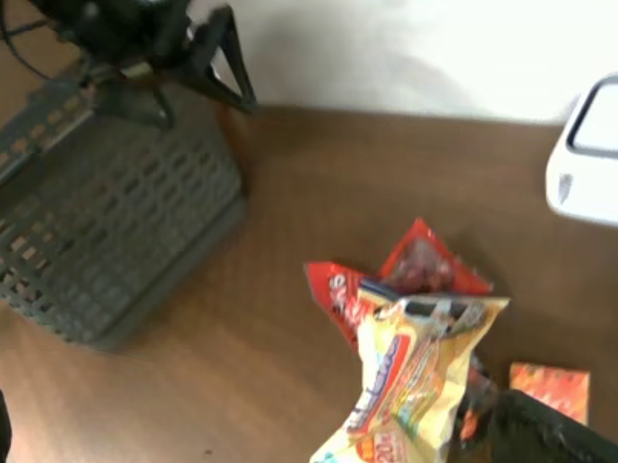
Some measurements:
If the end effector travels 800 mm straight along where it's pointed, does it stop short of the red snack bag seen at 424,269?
No

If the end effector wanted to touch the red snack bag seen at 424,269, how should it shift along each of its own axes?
Right by 169 mm; down by 162 mm; forward by 352 mm

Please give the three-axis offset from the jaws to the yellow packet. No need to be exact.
Right by 90 mm; down by 215 mm; forward by 173 mm

